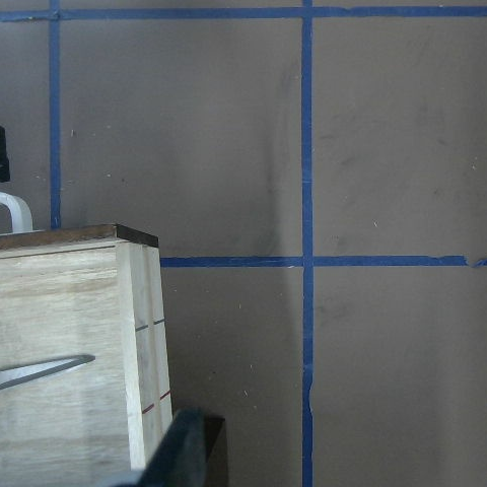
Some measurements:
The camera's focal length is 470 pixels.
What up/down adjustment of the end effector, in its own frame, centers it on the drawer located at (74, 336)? down 0.027 metres
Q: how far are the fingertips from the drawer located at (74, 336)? 0.257 metres
